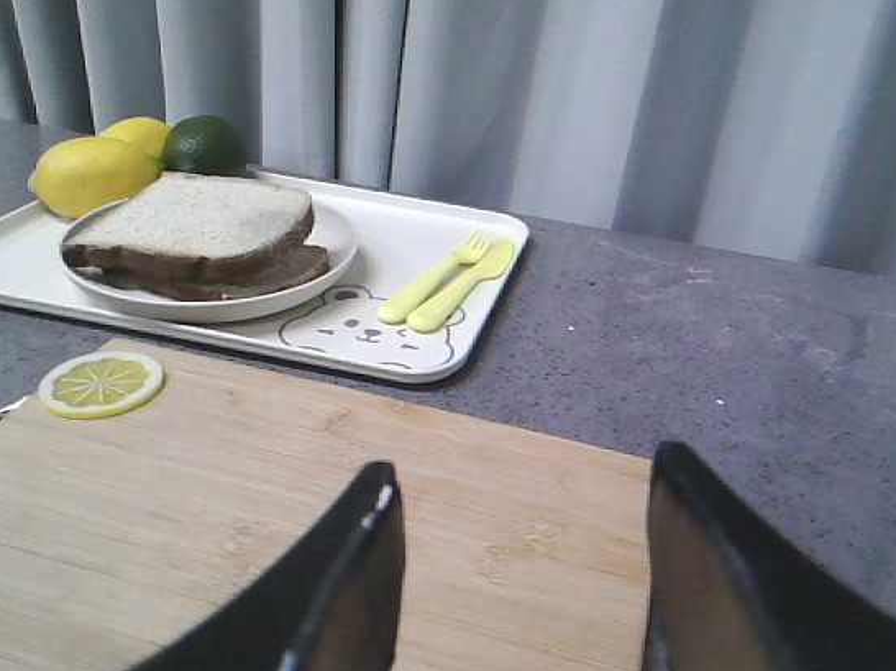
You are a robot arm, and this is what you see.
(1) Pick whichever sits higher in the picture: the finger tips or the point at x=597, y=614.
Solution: The finger tips.
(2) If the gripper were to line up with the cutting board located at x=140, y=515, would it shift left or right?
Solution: left
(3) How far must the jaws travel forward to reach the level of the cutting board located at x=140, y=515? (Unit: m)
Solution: 0.204
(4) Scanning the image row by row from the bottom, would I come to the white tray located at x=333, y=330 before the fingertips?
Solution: No.
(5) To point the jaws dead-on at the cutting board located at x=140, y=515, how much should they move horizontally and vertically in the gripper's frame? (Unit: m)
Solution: left: 0.171, down: 0.149
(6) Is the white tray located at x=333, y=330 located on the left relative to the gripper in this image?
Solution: Yes.
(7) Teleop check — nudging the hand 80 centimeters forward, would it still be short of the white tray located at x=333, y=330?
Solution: No.
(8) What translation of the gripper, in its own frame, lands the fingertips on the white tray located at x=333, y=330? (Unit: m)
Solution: left: 0.127, down: 0.142, forward: 0.395
